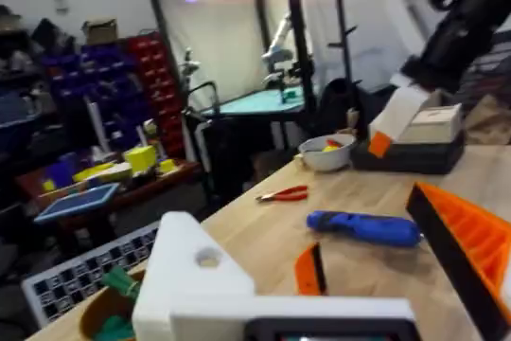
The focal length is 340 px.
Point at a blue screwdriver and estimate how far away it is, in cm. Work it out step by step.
Position in the image: (364, 228)
Edges: (362, 240), (365, 214)
Span in pixels = √((365 − 362)² + (240 − 214)²) = 26 px
Actual span ≈ 4.5 cm
Distance = focal length × actual span / span in pixels = 340 × 4.5 / 26 = 58.8 cm
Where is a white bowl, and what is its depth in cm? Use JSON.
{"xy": [325, 151], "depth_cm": 93.5}
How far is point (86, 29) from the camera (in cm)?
348.5
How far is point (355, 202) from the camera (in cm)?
74.8
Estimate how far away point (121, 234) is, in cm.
325.4
